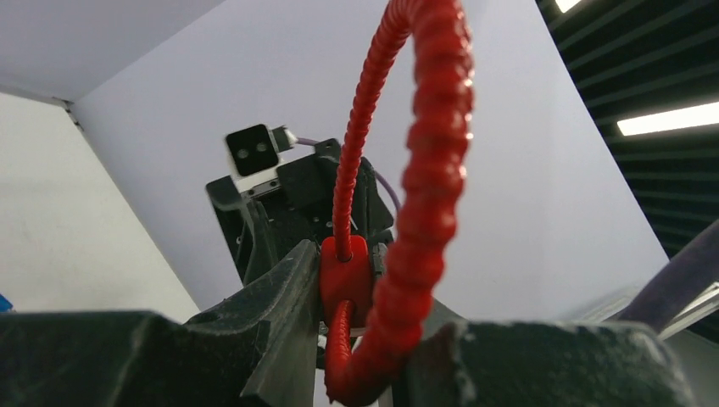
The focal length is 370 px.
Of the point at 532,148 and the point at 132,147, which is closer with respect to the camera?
the point at 132,147

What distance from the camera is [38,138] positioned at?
1.939 feet

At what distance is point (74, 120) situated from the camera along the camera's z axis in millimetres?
738

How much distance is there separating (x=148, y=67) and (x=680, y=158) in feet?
8.921

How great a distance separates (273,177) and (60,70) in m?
0.617

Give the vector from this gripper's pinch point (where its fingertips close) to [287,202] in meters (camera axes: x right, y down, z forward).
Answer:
(-0.052, -0.022, 0.147)

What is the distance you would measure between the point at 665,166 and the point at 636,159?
8.44 inches

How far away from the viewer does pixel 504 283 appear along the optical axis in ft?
2.733

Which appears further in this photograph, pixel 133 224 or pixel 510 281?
pixel 510 281

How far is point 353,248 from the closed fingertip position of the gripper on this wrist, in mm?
26

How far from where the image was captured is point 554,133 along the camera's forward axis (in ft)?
2.663

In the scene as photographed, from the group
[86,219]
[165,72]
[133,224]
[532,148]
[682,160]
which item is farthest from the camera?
[682,160]

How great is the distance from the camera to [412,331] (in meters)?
0.033

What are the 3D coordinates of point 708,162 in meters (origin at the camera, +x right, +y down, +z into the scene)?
(1.917, -0.249, 1.983)

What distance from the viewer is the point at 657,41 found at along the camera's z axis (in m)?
1.886

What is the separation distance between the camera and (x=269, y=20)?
29.23 inches

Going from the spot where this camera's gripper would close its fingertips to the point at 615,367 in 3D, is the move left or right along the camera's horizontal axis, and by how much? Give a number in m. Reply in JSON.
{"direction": "right", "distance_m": 0.028}

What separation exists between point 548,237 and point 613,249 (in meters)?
0.162

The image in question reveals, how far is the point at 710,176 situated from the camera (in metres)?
2.019

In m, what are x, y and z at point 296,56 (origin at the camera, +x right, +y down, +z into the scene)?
(-0.125, -0.310, 0.748)

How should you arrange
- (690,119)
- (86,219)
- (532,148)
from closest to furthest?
(86,219) < (532,148) < (690,119)

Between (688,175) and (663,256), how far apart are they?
1.829 meters

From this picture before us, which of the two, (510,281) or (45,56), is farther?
(510,281)

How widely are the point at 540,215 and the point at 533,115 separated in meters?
0.223

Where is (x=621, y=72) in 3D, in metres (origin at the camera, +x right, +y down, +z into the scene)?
(1.590, -0.814, 2.180)

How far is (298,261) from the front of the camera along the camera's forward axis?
0.376 ft

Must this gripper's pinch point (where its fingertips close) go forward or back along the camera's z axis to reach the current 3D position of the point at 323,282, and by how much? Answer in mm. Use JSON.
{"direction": "back", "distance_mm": 51}
